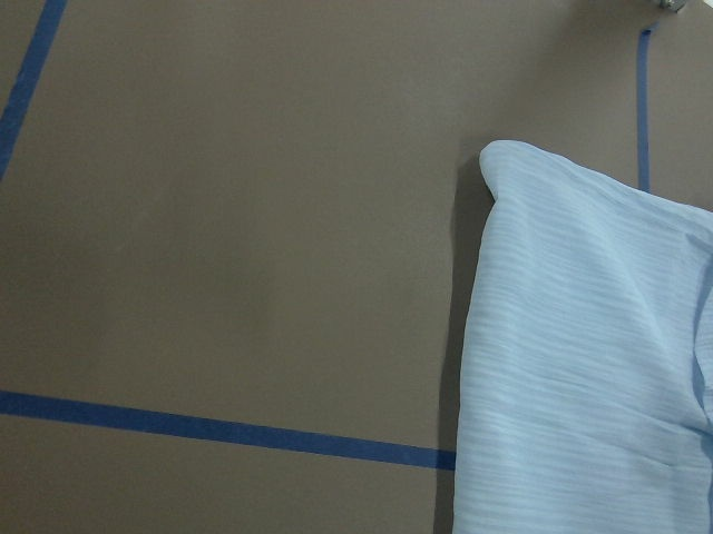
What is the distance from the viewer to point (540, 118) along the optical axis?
36.2 centimetres

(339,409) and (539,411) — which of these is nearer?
(339,409)

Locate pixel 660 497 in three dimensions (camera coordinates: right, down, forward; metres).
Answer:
(0.182, 0.137, 0.310)

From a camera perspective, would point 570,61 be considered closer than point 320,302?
No

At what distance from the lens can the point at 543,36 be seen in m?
0.380

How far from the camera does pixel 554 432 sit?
299 millimetres

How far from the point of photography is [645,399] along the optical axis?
1.070ft

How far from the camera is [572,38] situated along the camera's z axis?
38.8 centimetres

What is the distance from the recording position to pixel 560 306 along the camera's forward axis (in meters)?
0.326

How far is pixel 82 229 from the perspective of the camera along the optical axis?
0.257 m

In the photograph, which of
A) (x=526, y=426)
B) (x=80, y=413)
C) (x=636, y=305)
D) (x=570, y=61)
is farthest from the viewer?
(x=570, y=61)

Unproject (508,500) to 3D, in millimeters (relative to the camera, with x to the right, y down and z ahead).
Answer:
(83, 127, 285)

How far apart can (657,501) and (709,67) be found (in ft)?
1.139

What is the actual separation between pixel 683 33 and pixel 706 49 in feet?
0.083

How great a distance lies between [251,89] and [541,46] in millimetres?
218

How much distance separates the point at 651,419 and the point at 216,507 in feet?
0.861

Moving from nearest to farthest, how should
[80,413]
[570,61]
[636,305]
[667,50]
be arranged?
[80,413] < [636,305] < [570,61] < [667,50]

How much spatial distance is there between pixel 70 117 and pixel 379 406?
0.222 meters

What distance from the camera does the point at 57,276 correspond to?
0.816 ft

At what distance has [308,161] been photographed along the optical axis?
301 mm

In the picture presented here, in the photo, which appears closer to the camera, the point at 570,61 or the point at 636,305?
the point at 636,305

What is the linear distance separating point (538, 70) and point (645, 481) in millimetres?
280

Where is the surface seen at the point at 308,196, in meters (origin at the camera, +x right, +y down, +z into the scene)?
(-0.028, -0.042, 0.296)
